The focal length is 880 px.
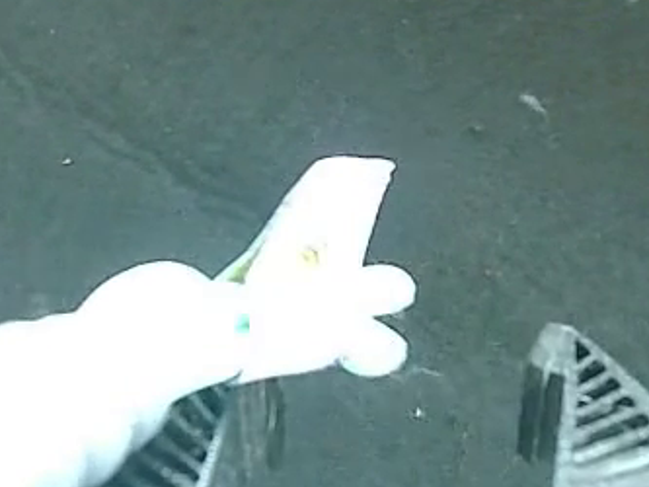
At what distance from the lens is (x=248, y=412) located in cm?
12.0

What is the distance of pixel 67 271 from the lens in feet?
0.896

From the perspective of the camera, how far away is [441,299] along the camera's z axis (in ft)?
0.855

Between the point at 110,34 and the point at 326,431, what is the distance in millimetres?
169

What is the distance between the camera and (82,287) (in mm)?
270

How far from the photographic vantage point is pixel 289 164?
0.937 ft

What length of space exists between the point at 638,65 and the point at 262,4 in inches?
5.27

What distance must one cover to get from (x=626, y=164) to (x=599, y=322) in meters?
0.054

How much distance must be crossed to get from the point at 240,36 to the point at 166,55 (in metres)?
0.028

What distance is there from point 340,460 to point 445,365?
0.040m

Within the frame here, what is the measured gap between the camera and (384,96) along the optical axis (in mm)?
296

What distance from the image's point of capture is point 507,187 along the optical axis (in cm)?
27.6

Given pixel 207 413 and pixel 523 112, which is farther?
pixel 523 112

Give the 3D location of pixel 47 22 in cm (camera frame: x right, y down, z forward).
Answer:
(-10.3, -8.2, 32.5)

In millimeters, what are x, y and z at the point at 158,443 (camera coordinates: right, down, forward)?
(-20, 24, 106)

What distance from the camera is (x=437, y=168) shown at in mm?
281

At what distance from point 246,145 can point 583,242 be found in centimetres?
11.1

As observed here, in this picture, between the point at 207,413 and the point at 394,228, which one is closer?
the point at 207,413

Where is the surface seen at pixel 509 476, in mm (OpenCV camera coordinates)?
(49, 62, 239)

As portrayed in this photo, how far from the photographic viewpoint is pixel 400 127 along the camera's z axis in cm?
29.0
